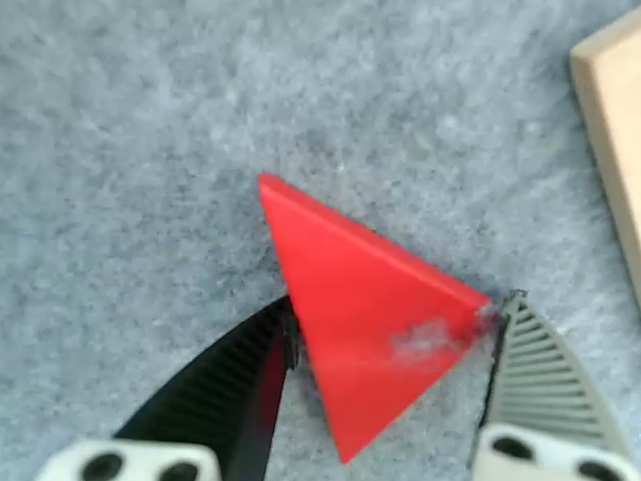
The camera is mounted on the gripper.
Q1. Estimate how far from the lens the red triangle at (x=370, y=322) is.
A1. 11.4 cm

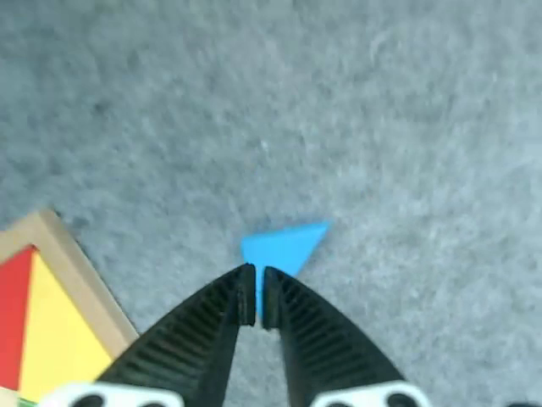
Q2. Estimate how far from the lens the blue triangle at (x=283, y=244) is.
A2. 14.7 cm

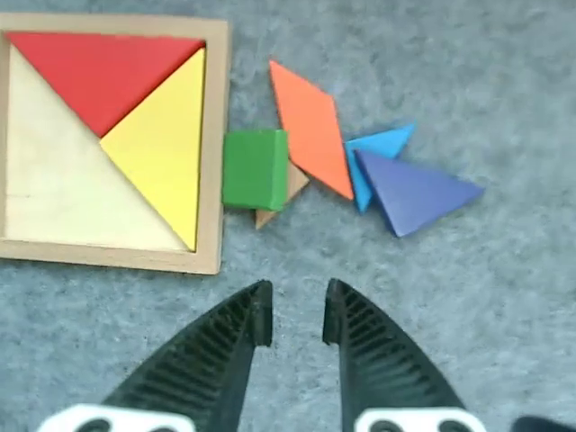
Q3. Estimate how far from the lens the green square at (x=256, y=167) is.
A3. 18.5 cm

